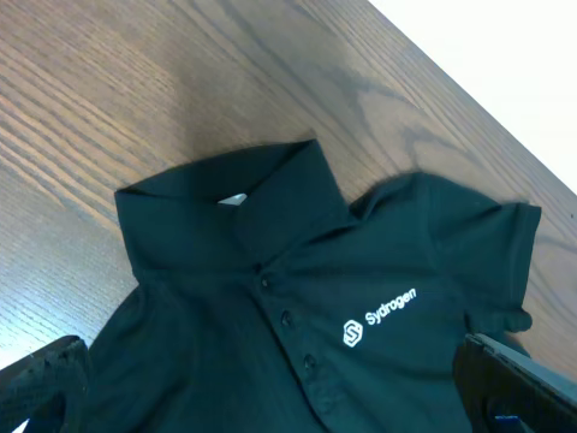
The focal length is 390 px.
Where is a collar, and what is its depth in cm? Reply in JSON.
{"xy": [189, 232], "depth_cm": 32.8}
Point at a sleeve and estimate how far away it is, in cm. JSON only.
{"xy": [482, 229], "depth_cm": 43.1}
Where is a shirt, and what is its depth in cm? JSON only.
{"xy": [298, 314], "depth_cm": 35.1}
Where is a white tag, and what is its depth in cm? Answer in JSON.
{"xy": [235, 200], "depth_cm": 34.9}
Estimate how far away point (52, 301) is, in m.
0.292
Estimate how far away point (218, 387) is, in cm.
32.3
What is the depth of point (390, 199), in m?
0.400
